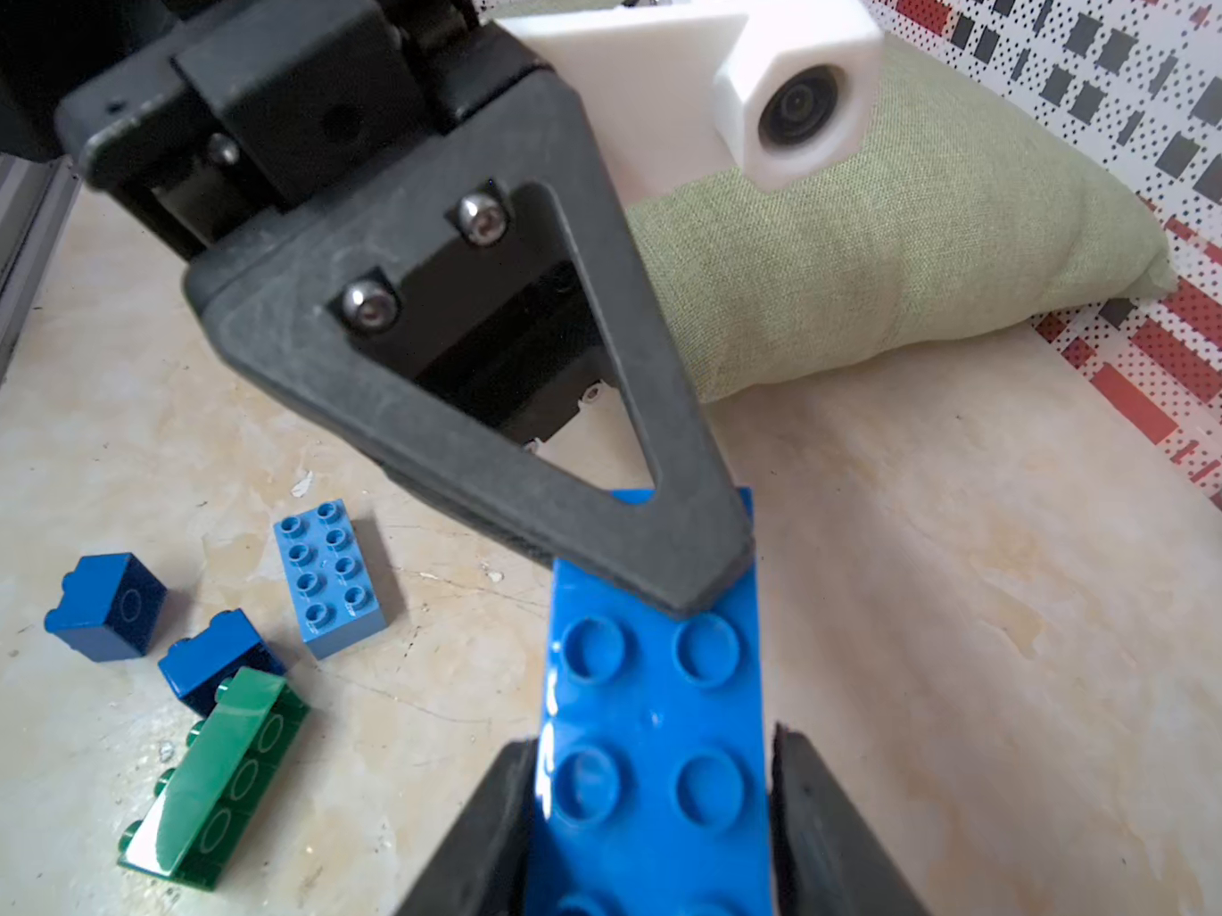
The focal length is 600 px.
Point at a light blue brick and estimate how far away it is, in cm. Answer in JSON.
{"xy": [334, 576], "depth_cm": 27.9}
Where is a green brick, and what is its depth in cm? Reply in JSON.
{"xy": [217, 788], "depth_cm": 21.3}
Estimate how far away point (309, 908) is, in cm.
22.1
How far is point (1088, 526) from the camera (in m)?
0.38
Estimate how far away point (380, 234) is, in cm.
10.0
